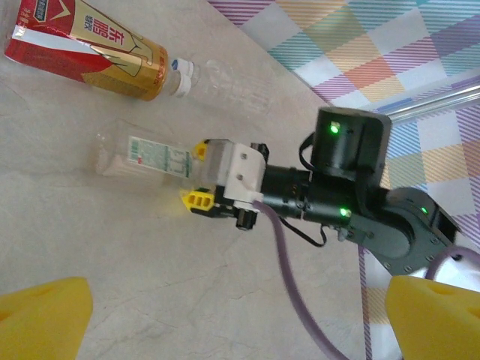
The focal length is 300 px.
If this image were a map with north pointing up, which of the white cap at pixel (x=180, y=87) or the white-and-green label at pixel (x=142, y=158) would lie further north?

The white cap.

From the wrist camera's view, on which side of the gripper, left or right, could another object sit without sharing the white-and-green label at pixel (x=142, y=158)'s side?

Right.

